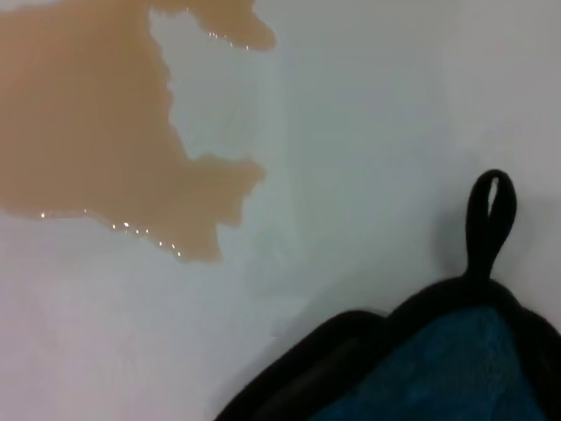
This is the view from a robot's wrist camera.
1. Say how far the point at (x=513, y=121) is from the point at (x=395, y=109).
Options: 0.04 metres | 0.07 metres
0.04 metres
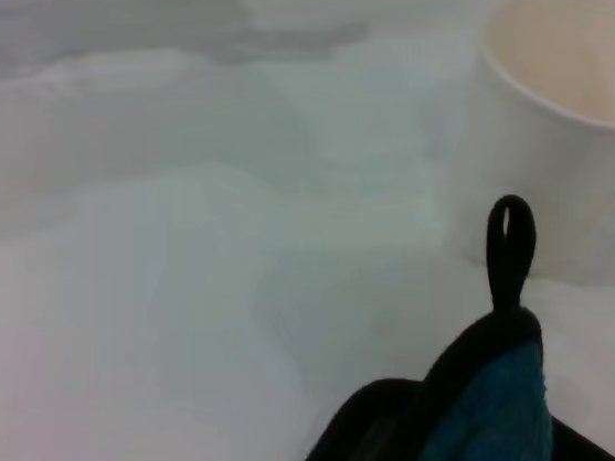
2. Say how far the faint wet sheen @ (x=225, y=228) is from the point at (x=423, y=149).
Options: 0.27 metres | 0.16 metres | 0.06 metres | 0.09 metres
0.09 metres
